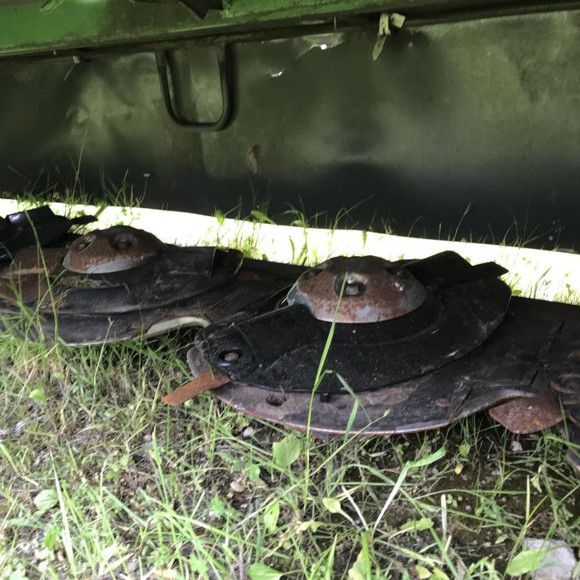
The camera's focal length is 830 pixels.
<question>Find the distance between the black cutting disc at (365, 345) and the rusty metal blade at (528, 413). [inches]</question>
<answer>8.9 inches</answer>
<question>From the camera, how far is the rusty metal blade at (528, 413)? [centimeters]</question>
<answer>97.4 centimeters</answer>
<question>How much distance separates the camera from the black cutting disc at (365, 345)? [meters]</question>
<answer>1.103 meters</answer>
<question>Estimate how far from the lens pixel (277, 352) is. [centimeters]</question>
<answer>108.6 centimeters</answer>
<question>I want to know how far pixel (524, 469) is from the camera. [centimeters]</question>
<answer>99.7 centimeters</answer>
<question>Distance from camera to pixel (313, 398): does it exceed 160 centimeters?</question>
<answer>no</answer>
